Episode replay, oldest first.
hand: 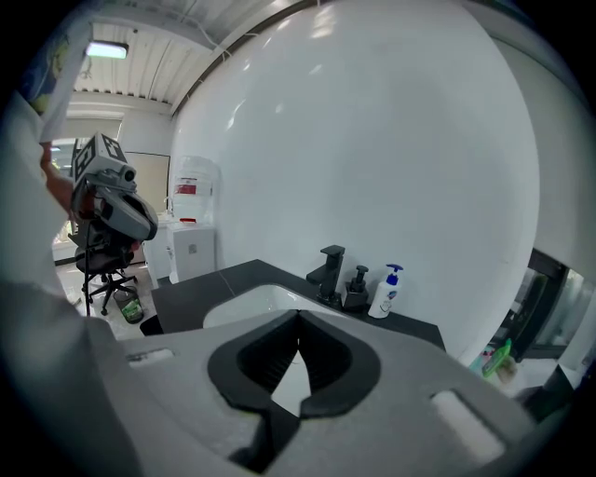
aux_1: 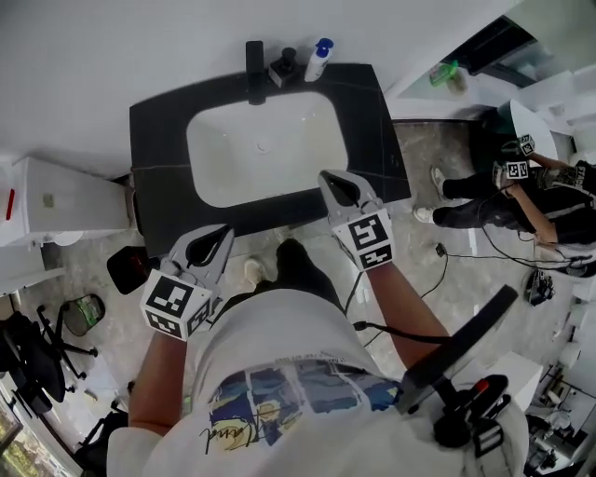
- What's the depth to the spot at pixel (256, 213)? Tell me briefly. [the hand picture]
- Roughly 68.0 centimeters.
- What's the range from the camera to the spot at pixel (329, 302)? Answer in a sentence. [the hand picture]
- The camera is 43.1 centimeters from the spot at pixel (329, 302).
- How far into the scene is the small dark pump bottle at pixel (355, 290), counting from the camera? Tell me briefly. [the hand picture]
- 39.5 centimeters from the camera.
